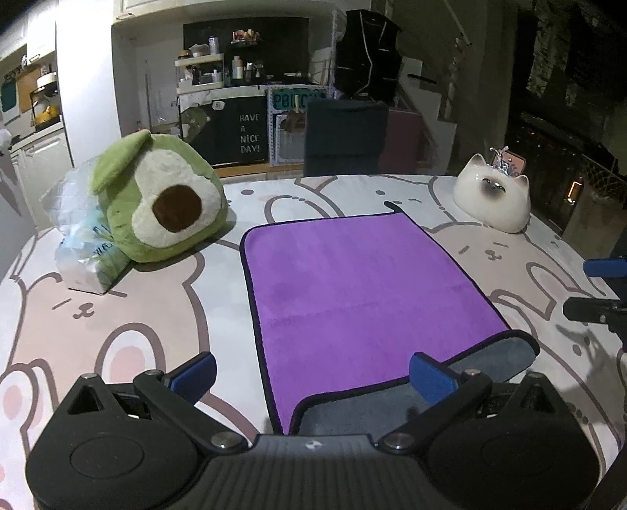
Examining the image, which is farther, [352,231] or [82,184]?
[352,231]

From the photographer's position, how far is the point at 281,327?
296mm

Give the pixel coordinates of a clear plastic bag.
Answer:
(78, 247)

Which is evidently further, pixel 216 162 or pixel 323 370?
pixel 216 162

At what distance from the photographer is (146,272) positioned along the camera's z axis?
356 mm

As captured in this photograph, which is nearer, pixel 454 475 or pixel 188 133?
pixel 454 475

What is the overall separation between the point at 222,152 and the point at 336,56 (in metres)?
1.046

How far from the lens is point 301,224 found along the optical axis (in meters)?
0.446

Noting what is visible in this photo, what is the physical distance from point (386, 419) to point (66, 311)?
40.8 centimetres

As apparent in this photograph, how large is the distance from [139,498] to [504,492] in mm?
68

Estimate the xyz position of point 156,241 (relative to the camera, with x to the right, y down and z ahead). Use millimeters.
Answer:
(-199, -58, 333)

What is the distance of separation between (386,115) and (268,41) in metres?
1.373

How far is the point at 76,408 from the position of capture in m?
0.065

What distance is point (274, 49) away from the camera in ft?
5.531

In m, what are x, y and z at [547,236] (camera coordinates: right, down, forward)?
(0.539, -0.115, 0.504)

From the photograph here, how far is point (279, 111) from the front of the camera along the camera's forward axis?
172.2 cm

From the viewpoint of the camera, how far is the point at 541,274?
15.69 inches

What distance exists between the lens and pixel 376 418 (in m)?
0.217
